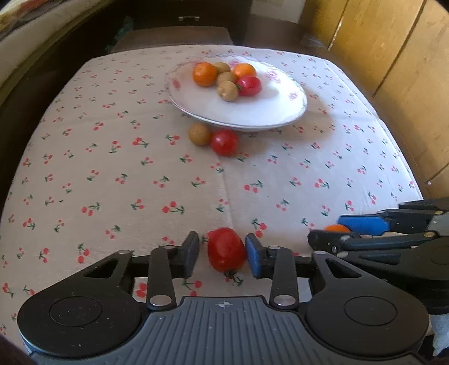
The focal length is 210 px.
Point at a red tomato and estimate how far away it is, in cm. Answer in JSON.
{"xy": [226, 252], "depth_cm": 13.8}
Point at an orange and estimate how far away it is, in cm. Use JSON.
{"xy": [204, 72], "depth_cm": 25.0}
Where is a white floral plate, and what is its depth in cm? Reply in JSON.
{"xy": [281, 102], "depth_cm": 26.7}
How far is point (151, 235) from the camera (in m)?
0.17
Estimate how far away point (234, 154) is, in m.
0.22
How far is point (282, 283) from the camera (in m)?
0.07
